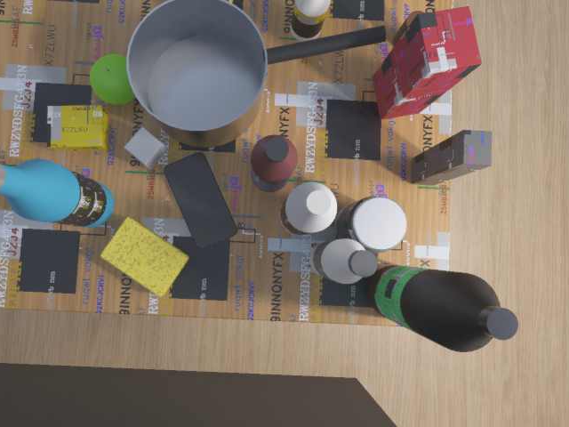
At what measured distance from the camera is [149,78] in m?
0.73

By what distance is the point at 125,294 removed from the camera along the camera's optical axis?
704 millimetres

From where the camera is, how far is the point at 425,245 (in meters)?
0.75

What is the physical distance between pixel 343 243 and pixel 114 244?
352 millimetres

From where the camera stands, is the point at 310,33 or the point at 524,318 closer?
the point at 310,33

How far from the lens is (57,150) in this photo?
0.71 meters

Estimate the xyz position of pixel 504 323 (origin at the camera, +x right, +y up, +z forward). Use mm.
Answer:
(207, -103, 431)

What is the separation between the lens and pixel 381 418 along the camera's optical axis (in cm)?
102.6

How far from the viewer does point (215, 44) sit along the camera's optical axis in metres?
0.74

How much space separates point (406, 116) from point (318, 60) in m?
0.18

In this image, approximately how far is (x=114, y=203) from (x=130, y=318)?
70.3 cm

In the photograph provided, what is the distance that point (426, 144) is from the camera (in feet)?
2.51

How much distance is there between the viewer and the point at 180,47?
2.424 ft

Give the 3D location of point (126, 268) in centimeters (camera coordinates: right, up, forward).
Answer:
(-24.4, -8.4, 67.4)

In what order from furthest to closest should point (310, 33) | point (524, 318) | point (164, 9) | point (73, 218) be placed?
point (524, 318) > point (310, 33) > point (164, 9) > point (73, 218)

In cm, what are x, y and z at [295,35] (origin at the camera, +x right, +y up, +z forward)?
(1.8, 30.0, 75.0)

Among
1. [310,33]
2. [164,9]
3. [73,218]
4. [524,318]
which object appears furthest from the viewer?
[524,318]

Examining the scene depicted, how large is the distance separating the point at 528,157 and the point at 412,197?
35.37 inches

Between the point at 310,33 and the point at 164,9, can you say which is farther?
the point at 310,33

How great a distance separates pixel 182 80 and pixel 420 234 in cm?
47.2

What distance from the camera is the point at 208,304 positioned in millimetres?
713

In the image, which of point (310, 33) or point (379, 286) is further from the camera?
point (310, 33)

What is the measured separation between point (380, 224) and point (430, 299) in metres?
0.14
